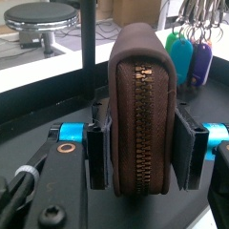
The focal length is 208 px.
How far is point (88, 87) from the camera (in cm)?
20.1
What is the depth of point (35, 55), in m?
1.731
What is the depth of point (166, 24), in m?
2.055
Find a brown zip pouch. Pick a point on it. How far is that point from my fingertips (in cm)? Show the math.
Where the fingertips would meet: at (138, 128), depth ≈ 11.4 cm
Brown zip pouch: at (143, 95), depth ≈ 7.8 cm
Forward = object depth − fingertip depth = 7.8 − 11.4 = -3.6 cm
Right of the fingertips ≈ -0.1 cm
Down from the fingertips ≈ -1.4 cm
Total distance = √(forward² + right² + down²) = √((-3.6)² + (-0.1)² + (-1.4)²) = 3.9 cm
